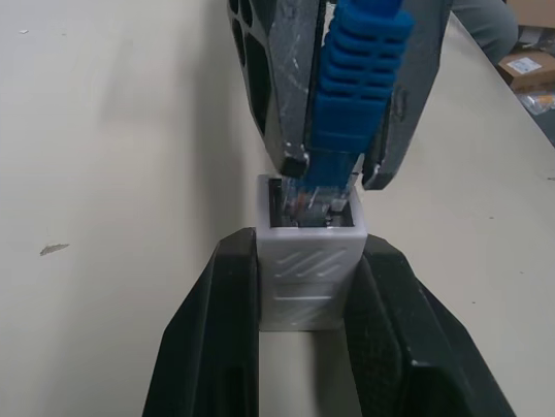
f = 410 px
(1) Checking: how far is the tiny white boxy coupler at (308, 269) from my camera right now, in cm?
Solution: Approx. 8.0 cm
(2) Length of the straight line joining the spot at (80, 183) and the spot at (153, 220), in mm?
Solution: Approx. 27 mm
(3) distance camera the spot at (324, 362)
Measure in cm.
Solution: Approx. 8.9 cm
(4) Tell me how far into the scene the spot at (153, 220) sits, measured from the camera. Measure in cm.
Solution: Approx. 11.4 cm
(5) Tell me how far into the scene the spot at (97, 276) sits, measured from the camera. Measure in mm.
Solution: Approx. 101 mm
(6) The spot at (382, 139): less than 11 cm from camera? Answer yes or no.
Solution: Yes
